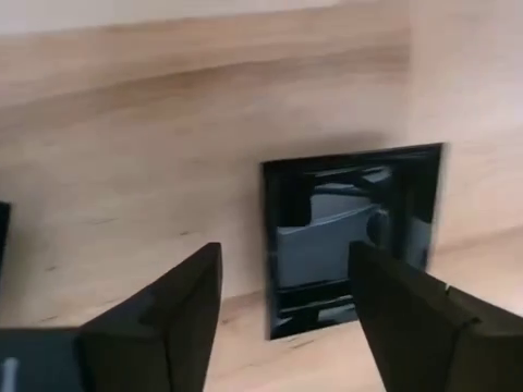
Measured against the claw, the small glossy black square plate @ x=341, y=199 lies right.
